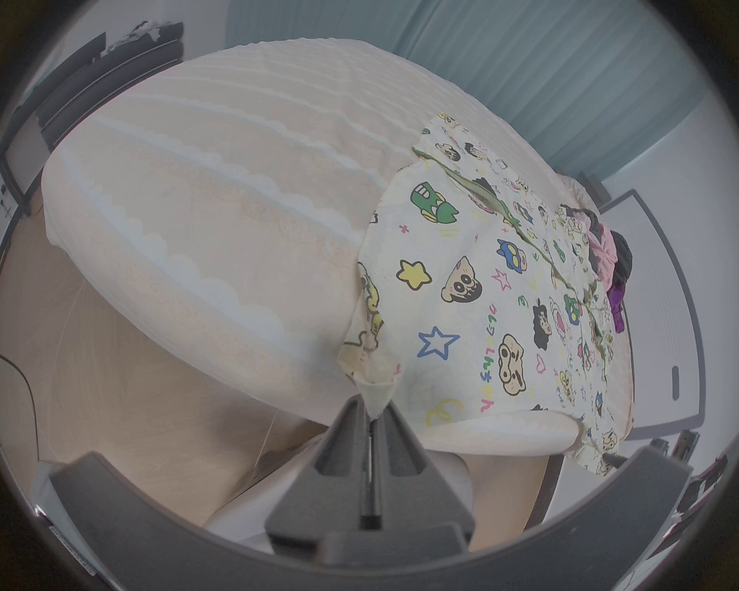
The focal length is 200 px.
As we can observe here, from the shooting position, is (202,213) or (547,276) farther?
(547,276)

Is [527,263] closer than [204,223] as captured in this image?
No

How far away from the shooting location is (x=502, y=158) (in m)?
0.356

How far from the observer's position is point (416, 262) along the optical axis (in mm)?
135

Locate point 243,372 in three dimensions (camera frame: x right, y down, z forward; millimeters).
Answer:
(-68, 42, 94)

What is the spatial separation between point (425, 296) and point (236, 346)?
116 millimetres

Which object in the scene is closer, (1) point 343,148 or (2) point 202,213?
(2) point 202,213

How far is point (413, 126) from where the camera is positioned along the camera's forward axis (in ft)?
0.788

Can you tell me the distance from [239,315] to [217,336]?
0.017 metres

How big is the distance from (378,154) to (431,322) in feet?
0.573

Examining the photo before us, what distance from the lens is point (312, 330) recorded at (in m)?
0.103

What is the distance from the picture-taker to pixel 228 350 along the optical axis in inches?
3.60

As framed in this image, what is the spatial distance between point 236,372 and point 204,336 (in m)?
0.026

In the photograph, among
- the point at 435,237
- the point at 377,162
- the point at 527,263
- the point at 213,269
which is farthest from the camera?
the point at 527,263

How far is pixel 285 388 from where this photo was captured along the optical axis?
0.323ft

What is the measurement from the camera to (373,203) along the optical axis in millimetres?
148

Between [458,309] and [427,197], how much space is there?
0.106 meters

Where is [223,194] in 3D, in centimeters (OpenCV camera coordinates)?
(-9.7, -6.7, 10.7)

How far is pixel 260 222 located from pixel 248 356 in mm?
79

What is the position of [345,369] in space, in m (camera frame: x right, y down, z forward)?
(-0.012, 0.039, 0.102)

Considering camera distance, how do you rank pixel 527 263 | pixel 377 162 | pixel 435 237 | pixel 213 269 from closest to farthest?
pixel 213 269, pixel 435 237, pixel 377 162, pixel 527 263

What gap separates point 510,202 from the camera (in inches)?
10.07

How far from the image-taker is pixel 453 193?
0.616 ft
